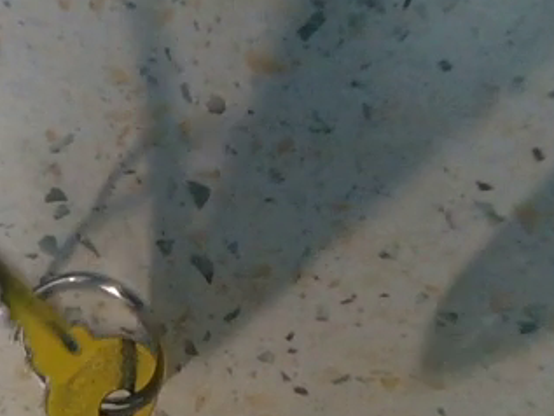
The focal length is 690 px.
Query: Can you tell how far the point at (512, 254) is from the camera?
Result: 9.0 cm or so.
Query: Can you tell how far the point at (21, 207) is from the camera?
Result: 8.4 cm or so.
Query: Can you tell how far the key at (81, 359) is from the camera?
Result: 8.9 cm or so.
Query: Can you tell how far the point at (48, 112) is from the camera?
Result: 8.1 cm or so.
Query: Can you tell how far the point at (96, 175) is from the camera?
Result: 8.4 cm or so.
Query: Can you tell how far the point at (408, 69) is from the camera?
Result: 8.1 cm or so.
